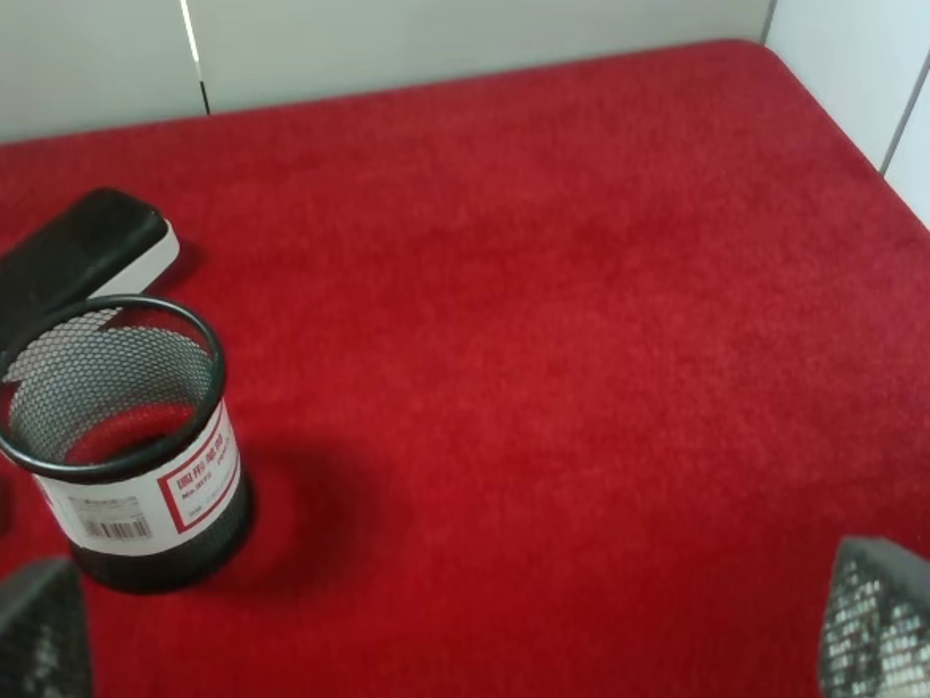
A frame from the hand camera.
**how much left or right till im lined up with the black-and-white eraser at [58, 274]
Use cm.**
18.9 cm left.

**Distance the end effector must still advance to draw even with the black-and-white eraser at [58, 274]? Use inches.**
Roughly 15.0 in.

